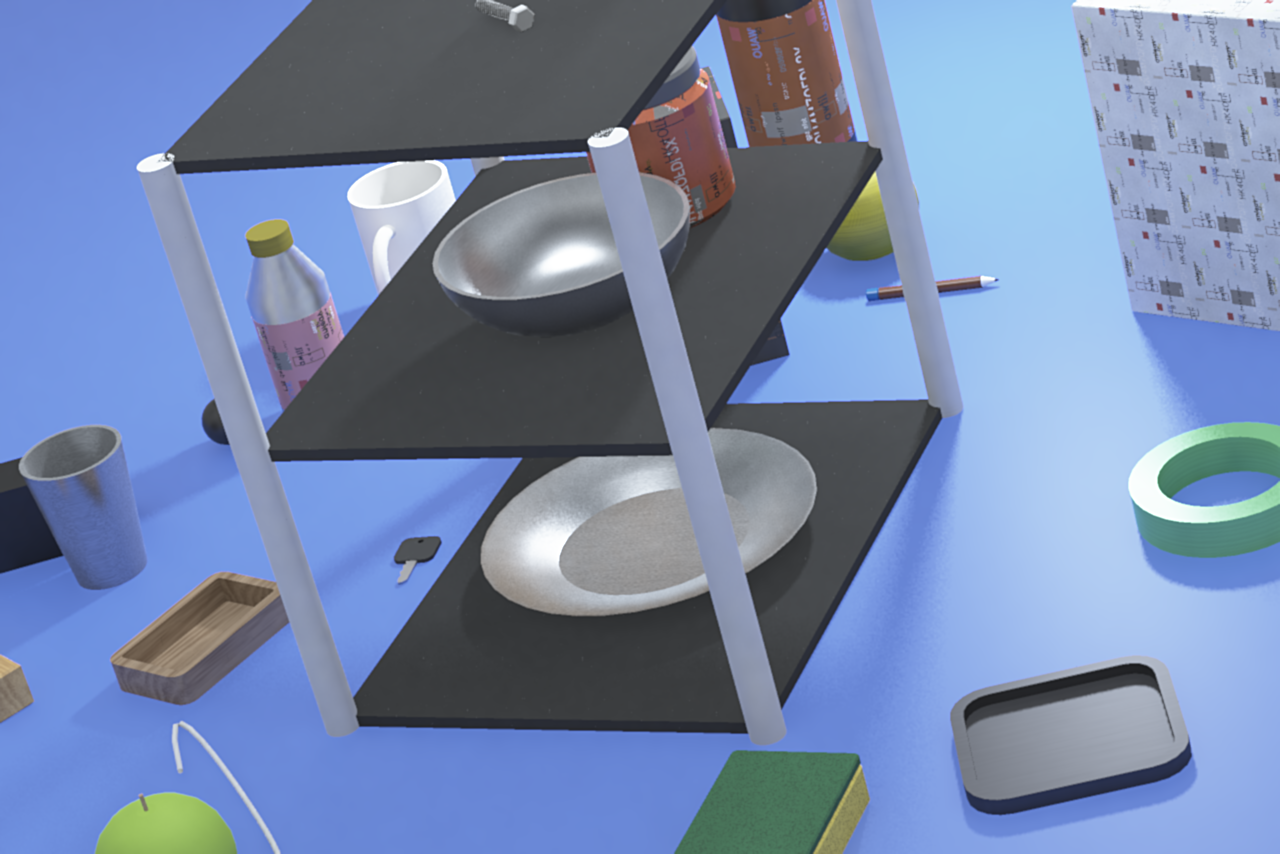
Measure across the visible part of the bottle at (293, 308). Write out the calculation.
Real size ~ 5.4 cm
Edges: (253, 322), (331, 297)
Apparent size = sqrt((331 - 253)**2 + (322 - 297)**2) = 82 px
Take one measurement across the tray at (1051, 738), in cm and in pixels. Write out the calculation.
Real size ~ 12.0 cm
Edges: (958, 759), (1180, 710)
Apparent size = sqrt((1180 - 958)**2 + (759 - 710)**2) = 227 px
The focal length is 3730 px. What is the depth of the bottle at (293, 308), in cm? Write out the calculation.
Distance = focal length * real size / apparent size = 3730 * 5.4 / 82 = 245.6 cm
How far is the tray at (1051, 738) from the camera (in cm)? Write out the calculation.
Distance = focal length * real size / apparent size = 3730 * 12.0 / 227 = 197.2 cm
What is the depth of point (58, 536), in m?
2.382
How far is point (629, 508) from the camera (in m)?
2.301
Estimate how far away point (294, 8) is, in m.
3.220
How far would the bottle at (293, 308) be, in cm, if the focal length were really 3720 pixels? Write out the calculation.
Distance = focal length * real size / apparent size = 3720 * 5.4 / 82 = 245.0 cm
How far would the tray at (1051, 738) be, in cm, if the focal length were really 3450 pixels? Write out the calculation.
Distance = focal length * real size / apparent size = 3450 * 12.0 / 227 = 182.4 cm
